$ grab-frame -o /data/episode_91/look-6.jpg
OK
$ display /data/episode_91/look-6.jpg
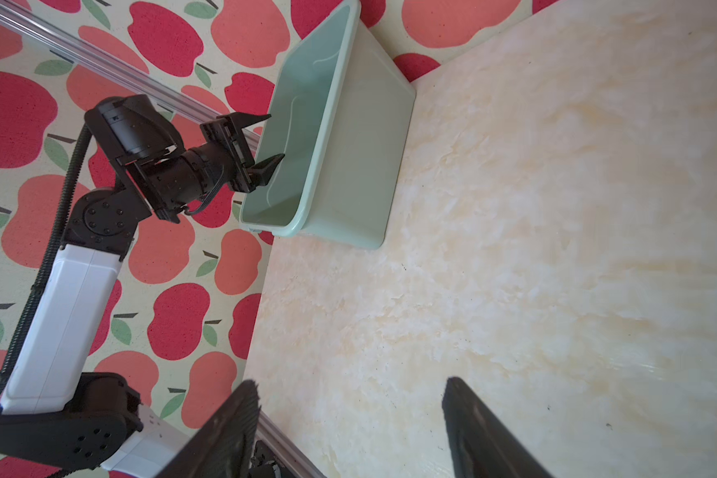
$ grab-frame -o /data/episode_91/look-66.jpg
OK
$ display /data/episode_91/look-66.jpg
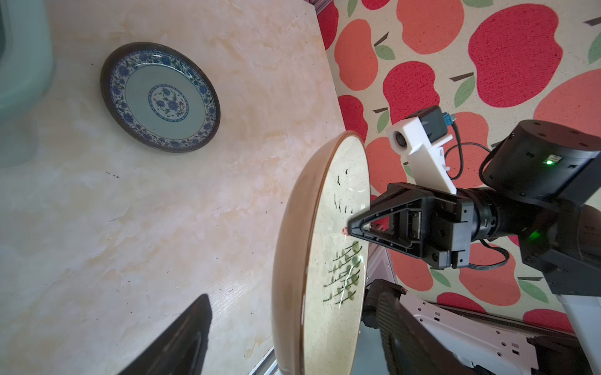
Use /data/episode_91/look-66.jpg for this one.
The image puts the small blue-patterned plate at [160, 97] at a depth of 312mm.
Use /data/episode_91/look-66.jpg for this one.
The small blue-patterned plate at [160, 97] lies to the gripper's left.
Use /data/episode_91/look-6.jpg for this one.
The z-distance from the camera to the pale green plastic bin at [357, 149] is 435mm.
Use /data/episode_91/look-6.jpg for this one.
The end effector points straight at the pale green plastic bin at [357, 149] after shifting 16mm right and 5mm up.
